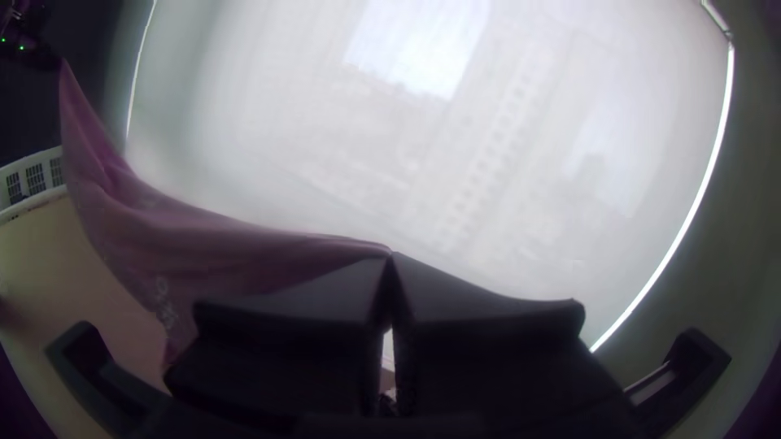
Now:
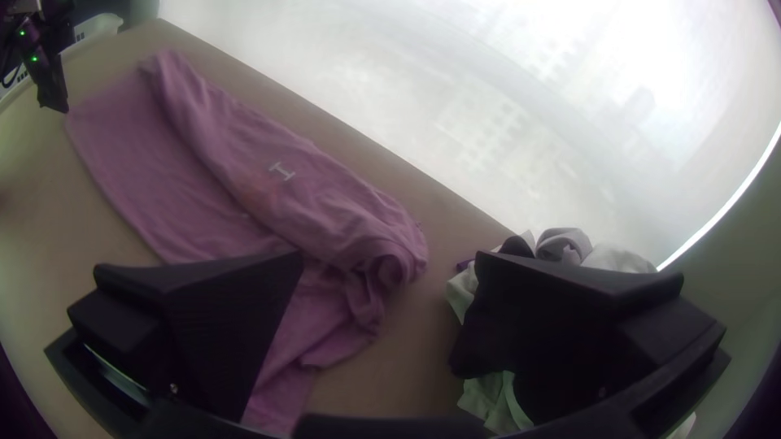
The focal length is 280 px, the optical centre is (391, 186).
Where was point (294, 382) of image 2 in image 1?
out of view
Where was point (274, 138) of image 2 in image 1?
hidden
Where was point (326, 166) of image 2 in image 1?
hidden
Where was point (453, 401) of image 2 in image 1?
out of view
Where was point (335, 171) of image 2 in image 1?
hidden
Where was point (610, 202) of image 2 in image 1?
hidden
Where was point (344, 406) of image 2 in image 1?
out of view
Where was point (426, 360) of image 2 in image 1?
out of view
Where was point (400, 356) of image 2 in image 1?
out of view
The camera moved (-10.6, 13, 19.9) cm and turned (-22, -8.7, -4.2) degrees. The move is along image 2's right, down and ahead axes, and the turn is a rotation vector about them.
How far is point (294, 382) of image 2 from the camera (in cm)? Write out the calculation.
Same point in image 1: out of view, so can't triangulate
Depth by eye ≈ 18.7 cm
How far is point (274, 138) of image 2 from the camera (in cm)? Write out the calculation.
Same point in image 1: hidden, so can't triangulate
Depth by eye ≈ 36.0 cm
